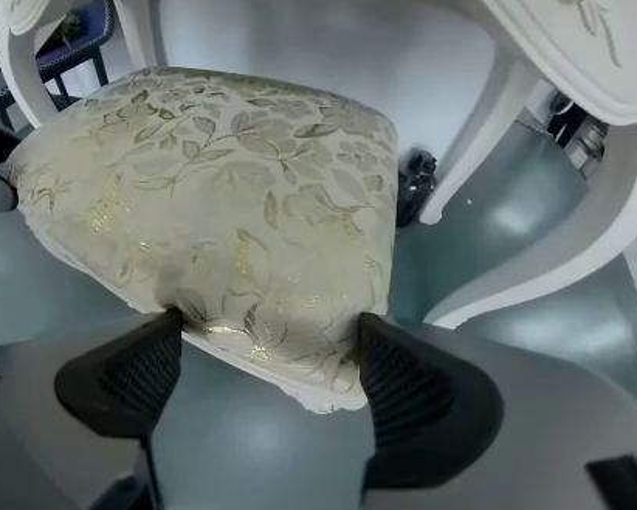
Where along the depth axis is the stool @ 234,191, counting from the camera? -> 10 centimeters
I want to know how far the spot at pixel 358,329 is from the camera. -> 10 centimeters
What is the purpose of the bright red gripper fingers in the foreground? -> The gripper fingers in the foreground are black, not bright red.
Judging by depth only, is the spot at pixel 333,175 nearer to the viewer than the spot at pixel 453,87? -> Yes
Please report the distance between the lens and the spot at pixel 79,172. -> 8 centimeters
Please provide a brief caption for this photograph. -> Gripper at a floral upholstered seat
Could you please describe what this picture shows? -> Two black gripper fingers are positioned at the edge of a cream seat with a floral pattern, which stands among curved white furniture legs on a grey-green floor.
